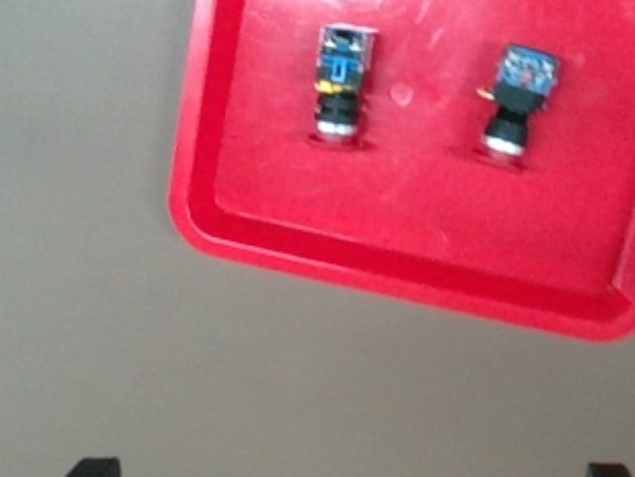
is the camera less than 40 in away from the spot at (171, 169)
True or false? True.
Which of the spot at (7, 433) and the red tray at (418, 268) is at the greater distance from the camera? The spot at (7, 433).
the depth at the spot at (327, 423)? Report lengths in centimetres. 60 cm.
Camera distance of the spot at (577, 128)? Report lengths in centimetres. 51 cm.
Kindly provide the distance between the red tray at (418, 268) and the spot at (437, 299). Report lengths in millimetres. 25 mm.
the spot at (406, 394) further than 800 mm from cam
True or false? False.
